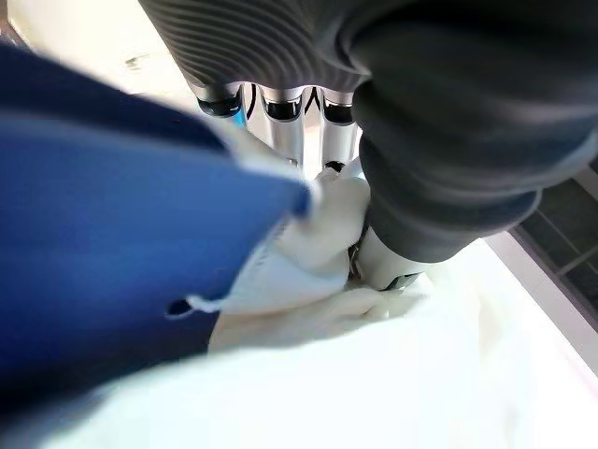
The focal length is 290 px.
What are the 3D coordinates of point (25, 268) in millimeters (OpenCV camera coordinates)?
(-61, 6, 64)

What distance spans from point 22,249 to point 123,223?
1.9 cm

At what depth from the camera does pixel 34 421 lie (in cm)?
7.9

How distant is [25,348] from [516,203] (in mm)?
119

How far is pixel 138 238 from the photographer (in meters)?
0.08

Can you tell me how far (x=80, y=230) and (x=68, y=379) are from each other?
46 millimetres

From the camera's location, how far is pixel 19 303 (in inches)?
2.59

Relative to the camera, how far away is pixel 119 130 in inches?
2.72

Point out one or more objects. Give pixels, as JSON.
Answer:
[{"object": "blue tag", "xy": [112, 186]}, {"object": "white cloth", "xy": [309, 271]}]

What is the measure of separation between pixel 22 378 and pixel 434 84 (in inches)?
4.42

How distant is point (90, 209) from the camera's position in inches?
2.60

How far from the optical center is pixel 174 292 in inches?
3.53

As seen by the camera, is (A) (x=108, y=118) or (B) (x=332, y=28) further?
(A) (x=108, y=118)

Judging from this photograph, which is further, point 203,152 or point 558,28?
point 203,152

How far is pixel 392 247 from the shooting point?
0.262 feet

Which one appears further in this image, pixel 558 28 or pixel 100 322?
pixel 100 322

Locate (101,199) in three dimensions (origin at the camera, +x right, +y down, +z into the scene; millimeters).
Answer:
(-47, -9, 67)

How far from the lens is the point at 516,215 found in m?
0.07
